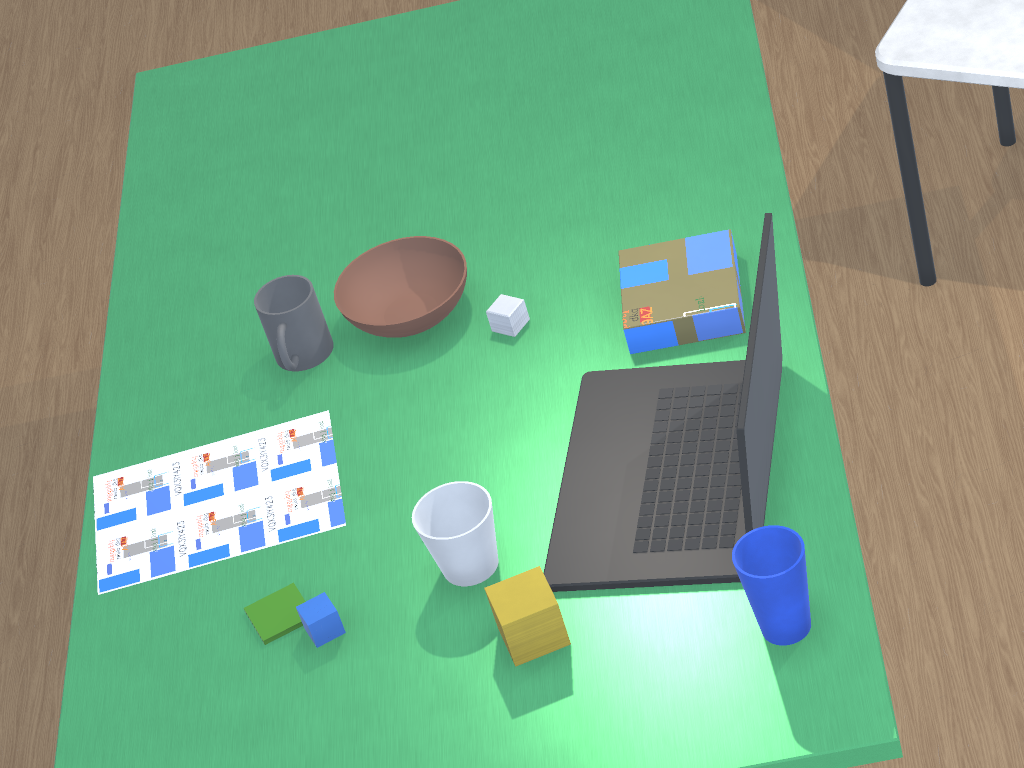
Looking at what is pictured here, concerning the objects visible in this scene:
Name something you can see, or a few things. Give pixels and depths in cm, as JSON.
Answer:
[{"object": "tile", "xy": [276, 613], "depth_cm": 298.0}]

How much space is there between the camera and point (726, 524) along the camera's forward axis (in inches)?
114.58

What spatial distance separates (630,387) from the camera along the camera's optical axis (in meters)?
3.118

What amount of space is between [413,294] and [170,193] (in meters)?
0.479

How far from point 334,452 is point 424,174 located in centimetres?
53.2

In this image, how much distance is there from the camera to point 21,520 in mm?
4507

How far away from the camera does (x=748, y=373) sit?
2.766 m

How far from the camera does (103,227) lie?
16.731 ft

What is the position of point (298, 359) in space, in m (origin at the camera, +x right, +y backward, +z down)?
(-0.261, -3.285, -0.030)

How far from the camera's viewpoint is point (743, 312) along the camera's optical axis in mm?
3190

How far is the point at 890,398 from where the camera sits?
423.3 cm

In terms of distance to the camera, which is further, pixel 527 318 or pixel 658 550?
pixel 527 318

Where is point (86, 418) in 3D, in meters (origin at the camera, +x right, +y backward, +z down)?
(-0.741, -4.673, 0.060)

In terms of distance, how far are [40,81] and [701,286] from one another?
8.882 ft

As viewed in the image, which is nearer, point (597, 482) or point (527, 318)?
point (597, 482)

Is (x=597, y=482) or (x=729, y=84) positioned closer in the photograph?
(x=597, y=482)

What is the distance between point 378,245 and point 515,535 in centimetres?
53.4

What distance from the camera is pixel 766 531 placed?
9.029 ft
